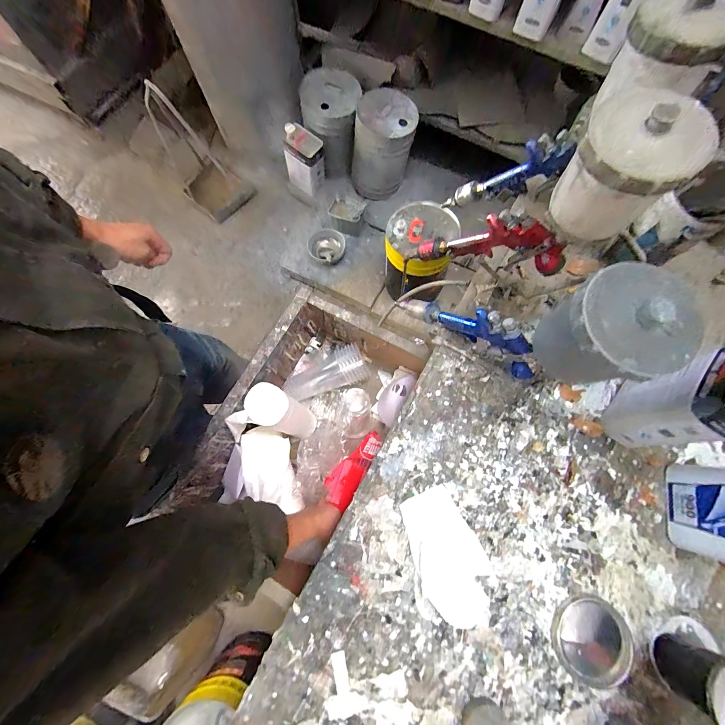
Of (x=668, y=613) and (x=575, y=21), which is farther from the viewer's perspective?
(x=575, y=21)

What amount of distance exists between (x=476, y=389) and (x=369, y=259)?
1.200 m

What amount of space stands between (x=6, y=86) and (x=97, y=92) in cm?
39.0

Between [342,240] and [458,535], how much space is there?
1363 mm

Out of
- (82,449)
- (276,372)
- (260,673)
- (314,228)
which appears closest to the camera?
(82,449)

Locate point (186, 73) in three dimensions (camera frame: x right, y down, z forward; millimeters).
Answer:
(-917, -1509, 1619)

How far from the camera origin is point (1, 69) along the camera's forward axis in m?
1.507

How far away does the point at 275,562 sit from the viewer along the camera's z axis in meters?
0.392

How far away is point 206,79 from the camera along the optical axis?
1392mm

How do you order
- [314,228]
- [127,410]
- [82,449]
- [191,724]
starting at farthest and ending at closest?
1. [314,228]
2. [191,724]
3. [127,410]
4. [82,449]

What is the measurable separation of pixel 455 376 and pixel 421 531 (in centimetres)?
23.6

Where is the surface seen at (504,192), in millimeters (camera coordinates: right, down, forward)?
(266, -319, 582)

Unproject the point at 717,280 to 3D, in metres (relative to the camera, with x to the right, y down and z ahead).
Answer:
(0.621, -0.144, 0.542)

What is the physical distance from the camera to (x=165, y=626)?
10.89 inches

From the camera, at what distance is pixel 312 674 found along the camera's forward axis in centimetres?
39.5

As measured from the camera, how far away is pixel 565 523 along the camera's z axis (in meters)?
0.438

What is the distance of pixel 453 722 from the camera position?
376mm

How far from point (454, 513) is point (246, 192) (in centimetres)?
192.8

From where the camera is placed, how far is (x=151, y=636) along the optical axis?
10.40 inches

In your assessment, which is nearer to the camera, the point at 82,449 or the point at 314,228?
the point at 82,449

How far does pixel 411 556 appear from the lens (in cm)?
42.4

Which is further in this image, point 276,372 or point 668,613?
point 276,372

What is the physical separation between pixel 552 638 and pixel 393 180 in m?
1.777
